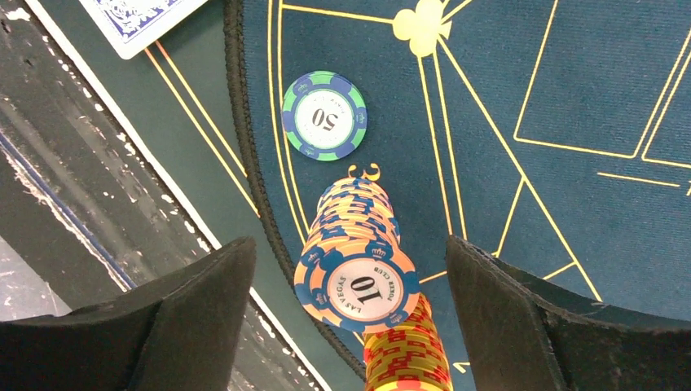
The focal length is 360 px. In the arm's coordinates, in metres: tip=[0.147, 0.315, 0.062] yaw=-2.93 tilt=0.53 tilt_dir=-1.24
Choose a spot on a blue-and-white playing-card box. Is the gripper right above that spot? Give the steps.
Blue-and-white playing-card box: at (133, 20)
Going straight down, the gripper lands at: (347, 262)
Offset right in the image ≈ -0.096 m
Offset up in the image ≈ 0.098 m
Image right, in the arm's axes = (cos(yaw), sin(yaw)) = (cos(-2.93), sin(-2.93)) = (-0.978, -0.210)
Image up, in the arm's axes = (-sin(yaw), cos(yaw)) = (0.210, -0.978)
Move = offset right × image right + offset up × image up = -0.096 × (-0.978, -0.210) + 0.098 × (0.210, -0.978) = (0.114, -0.076) m
Goal = tip + move = (0.147, 0.315) + (0.114, -0.076) = (0.261, 0.239) m
Length of the move = √(0.114² + (-0.076)²) = 0.137 m
Lined up (within 0.02 m)? 0.137 ≥ 0.02, so no
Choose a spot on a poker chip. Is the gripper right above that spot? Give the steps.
Poker chip: at (324, 110)
Going straight down, the gripper lands at: (347, 262)
Offset right in the image ≈ -0.014 m
Offset up in the image ≈ 0.060 m
Image right, in the arm's axes = (cos(yaw), sin(yaw)) = (cos(-2.93), sin(-2.93)) = (-0.978, -0.210)
Image up, in the arm's axes = (-sin(yaw), cos(yaw)) = (0.210, -0.978)
Move = offset right × image right + offset up × image up = -0.014 × (-0.978, -0.210) + 0.060 × (0.210, -0.978) = (0.026, -0.056) m
Goal = tip + move = (0.147, 0.315) + (0.026, -0.056) = (0.173, 0.259) m
Length of the move = √(0.026² + (-0.056)²) = 0.062 m
Lined up (within 0.02 m)? 0.062 ≥ 0.02, so no
